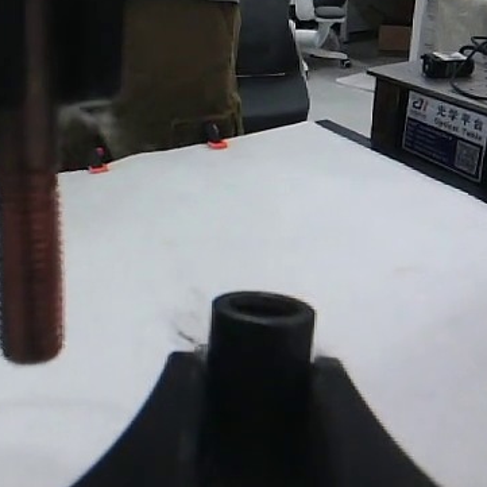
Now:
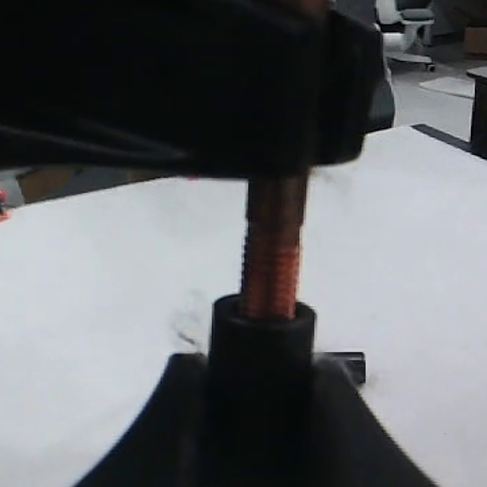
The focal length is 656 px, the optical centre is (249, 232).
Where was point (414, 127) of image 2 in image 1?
[318, 122]
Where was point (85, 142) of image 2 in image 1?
moved
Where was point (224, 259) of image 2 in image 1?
[123, 253]
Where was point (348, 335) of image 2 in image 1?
hidden
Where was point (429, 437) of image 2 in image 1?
hidden
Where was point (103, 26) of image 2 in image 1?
moved
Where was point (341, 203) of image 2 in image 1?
[244, 196]
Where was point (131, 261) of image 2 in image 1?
hidden
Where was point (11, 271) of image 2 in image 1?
out of view
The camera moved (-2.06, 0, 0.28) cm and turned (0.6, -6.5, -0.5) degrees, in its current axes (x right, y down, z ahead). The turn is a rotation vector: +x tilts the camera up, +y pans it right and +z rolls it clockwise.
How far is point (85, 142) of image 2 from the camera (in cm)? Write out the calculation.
Same point in image 1: it moved, so can't triangulate
Depth ≈ 9.7 cm
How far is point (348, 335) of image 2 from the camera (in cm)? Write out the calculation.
Same point in image 1: hidden, so can't triangulate
Depth ≈ 42.4 cm
